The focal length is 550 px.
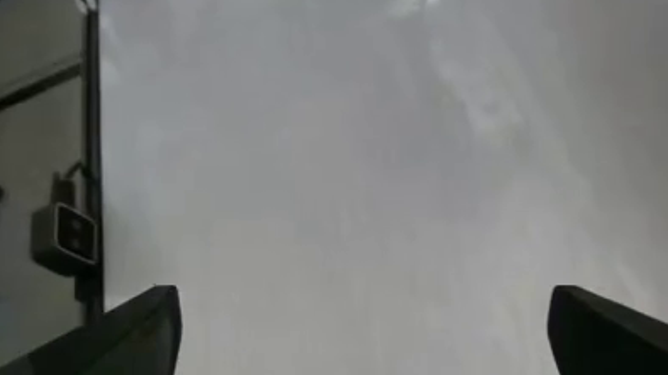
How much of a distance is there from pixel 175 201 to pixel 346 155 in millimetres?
152

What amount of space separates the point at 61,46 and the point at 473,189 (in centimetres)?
217.0

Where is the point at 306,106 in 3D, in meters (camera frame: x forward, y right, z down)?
(0.474, -0.024, -0.068)

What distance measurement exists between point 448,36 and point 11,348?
1.591 metres

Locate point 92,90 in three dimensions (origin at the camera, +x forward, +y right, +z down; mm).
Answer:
(574, -251, -100)

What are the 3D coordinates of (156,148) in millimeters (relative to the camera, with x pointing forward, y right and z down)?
(506, -163, -35)

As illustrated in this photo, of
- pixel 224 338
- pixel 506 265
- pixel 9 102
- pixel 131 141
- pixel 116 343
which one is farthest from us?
pixel 9 102

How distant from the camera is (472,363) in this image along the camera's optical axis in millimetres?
336

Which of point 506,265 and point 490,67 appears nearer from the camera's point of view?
point 506,265

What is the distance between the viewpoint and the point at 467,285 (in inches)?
14.17

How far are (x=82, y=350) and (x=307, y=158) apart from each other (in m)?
0.377

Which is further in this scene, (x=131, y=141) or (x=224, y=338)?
(x=131, y=141)

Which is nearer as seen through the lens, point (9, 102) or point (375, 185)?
point (375, 185)

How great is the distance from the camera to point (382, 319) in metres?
0.366

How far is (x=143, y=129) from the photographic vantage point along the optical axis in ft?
1.718

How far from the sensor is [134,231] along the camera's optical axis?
0.467m

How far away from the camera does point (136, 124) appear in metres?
0.529

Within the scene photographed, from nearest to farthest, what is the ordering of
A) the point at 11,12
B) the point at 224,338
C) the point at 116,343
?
the point at 116,343, the point at 224,338, the point at 11,12

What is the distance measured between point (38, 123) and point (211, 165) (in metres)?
1.793

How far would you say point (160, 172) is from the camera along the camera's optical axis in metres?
0.490

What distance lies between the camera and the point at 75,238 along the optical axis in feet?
1.427

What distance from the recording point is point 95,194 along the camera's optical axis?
0.496m

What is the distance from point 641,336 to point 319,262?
324 millimetres
